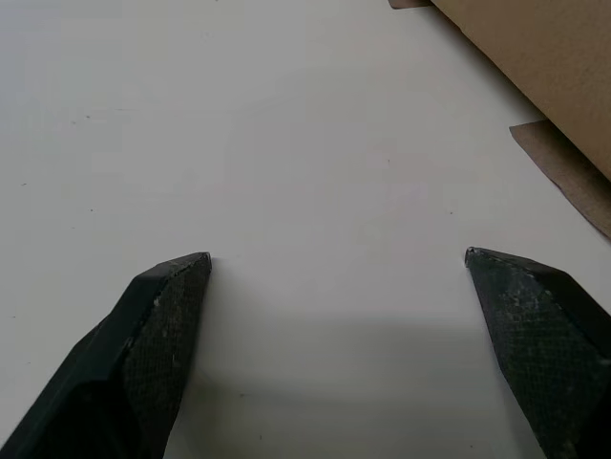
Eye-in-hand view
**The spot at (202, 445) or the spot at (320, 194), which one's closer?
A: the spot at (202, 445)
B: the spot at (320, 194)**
A

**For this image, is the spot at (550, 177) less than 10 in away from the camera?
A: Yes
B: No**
A

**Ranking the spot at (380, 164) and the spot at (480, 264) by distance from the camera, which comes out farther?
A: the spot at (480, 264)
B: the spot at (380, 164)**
B

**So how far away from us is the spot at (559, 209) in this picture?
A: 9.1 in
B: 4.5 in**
B

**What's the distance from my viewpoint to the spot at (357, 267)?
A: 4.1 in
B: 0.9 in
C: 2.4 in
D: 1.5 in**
A

